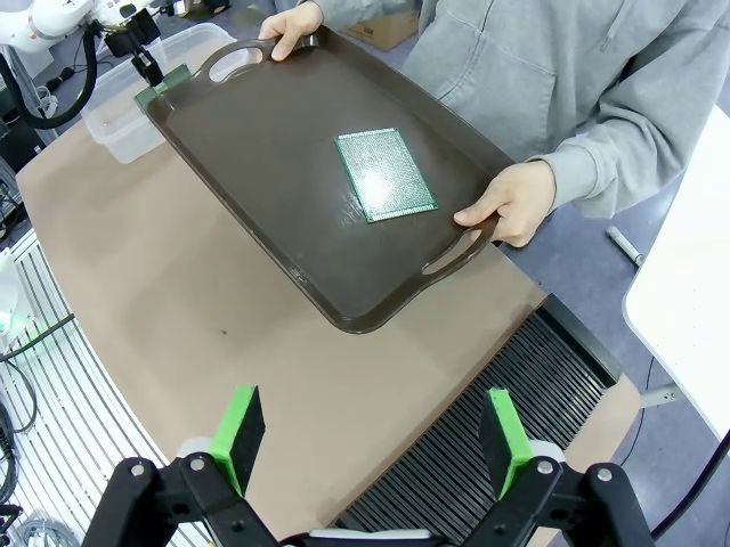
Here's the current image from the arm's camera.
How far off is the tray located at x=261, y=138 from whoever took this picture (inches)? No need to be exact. 19
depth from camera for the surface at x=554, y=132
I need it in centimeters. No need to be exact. 56
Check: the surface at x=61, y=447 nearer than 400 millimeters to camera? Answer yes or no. no
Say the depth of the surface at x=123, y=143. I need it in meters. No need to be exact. 0.60
